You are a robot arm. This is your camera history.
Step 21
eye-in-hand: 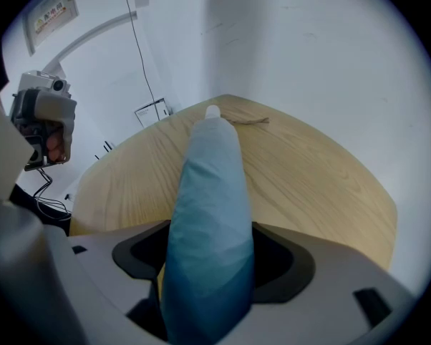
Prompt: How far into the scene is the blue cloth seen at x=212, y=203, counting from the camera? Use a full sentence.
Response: The image puts the blue cloth seen at x=212, y=203 at a depth of 6.5cm.

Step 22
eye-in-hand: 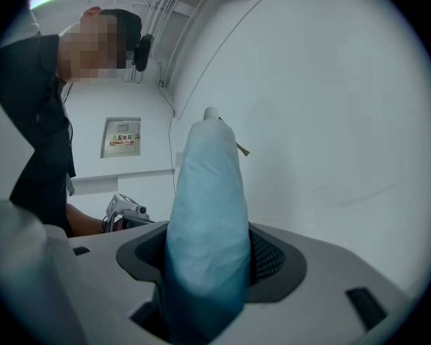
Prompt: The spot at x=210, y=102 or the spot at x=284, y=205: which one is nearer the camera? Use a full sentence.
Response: Of the spot at x=284, y=205 and the spot at x=210, y=102, the one nearer the lens is the spot at x=284, y=205.

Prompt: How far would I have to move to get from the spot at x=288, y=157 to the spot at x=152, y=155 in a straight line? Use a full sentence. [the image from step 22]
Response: Measured point to point, the spot at x=288, y=157 and the spot at x=152, y=155 are 125.4cm apart.

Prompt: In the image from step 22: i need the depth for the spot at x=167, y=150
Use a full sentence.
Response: From where the picture was taken, the spot at x=167, y=150 is about 122.0cm away.

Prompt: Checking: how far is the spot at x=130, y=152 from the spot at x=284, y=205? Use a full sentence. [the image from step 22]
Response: Going straight from the spot at x=130, y=152 to the spot at x=284, y=205 covers 143.9cm.

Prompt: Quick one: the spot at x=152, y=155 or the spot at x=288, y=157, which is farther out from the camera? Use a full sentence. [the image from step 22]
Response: Of the spot at x=288, y=157 and the spot at x=152, y=155, the one sitting further away is the spot at x=152, y=155.

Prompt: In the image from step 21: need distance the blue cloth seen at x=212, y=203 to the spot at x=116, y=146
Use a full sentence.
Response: A string stretched from the blue cloth seen at x=212, y=203 to the spot at x=116, y=146 would measure 36.7cm.

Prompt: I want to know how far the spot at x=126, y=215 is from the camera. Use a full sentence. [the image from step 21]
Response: Along the camera's viewing axis, the spot at x=126, y=215 is 12.5cm out.

